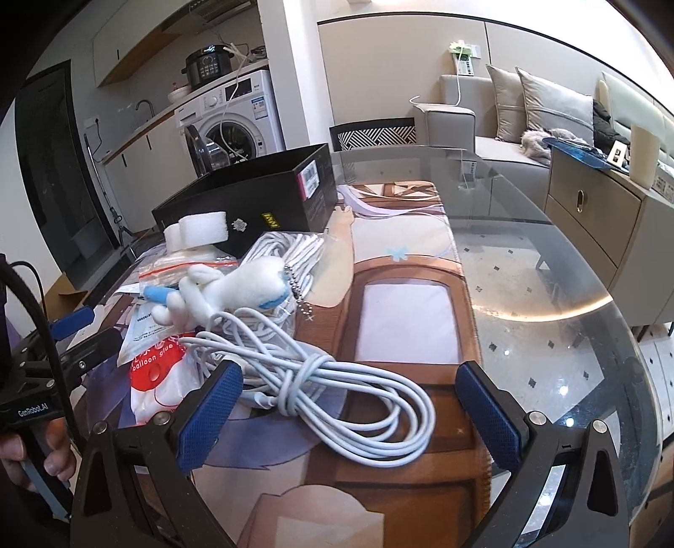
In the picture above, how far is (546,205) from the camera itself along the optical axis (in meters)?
0.648

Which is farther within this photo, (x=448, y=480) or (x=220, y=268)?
(x=220, y=268)

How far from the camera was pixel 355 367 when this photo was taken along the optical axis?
0.376ft

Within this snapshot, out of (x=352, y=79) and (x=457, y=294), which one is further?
(x=352, y=79)

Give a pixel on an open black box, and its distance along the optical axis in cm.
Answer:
(252, 202), 19.3 cm

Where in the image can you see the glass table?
[547, 295]

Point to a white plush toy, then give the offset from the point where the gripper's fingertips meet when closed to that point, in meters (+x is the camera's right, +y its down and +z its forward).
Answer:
(236,291), offset (-0.062, -0.037, 0.001)

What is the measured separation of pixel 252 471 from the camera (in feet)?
0.306

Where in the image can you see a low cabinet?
(598, 219)

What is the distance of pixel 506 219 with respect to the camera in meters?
0.227

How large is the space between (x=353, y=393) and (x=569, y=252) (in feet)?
0.758

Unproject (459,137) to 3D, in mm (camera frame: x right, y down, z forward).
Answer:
(387, -546, 736)

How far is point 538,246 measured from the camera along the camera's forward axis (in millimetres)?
188

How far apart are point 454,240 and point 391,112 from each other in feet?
5.117

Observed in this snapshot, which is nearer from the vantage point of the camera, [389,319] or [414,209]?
[389,319]

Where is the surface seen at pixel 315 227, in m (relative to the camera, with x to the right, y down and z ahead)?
(-0.030, -0.057, 0.224)

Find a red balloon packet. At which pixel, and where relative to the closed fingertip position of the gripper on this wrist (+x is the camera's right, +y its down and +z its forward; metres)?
[156, 371], offset (-0.117, 0.011, -0.013)

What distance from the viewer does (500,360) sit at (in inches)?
4.72

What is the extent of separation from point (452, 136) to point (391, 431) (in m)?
0.948

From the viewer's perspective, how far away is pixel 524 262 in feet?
0.573

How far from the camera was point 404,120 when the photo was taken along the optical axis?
1.330 metres

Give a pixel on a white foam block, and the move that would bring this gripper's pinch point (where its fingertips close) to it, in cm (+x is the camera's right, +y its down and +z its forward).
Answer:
[196, 227], offset (-11.1, -8.3, 2.8)
